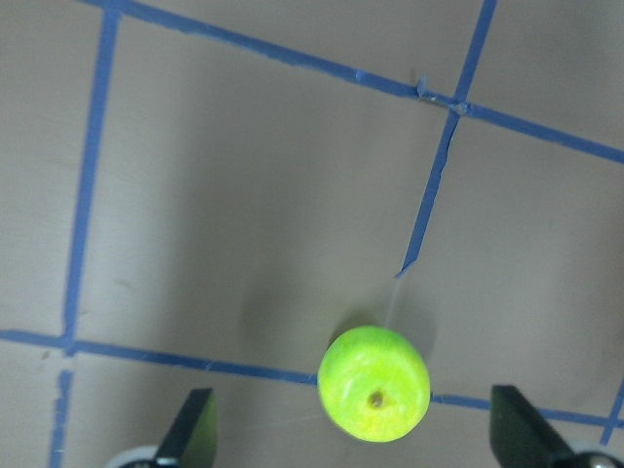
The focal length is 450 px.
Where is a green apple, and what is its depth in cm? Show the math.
Position in the image: (373, 375)
Edges: (332, 343), (415, 425)
Size in pixels = √((415 - 332)² + (425 - 343)²) = 117 px
True size ≈ 8.4 cm
Distance = focal length × true size / size in pixels = 450 × 8.4 / 117 = 32.3 cm
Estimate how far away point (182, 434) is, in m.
0.119
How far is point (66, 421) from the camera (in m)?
0.366
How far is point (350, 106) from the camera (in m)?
0.345
